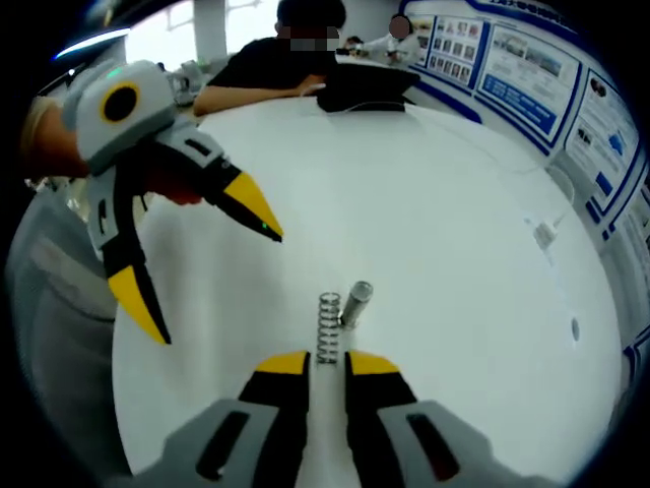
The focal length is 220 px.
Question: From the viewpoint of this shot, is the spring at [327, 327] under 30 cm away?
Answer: yes

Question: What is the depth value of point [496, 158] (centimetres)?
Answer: roughly 37.6 cm

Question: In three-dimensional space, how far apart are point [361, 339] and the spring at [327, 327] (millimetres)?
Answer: roughly 26 mm

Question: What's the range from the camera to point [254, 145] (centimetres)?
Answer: roughly 29.3 cm

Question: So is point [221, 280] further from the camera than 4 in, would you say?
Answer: yes

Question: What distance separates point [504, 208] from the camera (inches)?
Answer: roughly 10.1 in

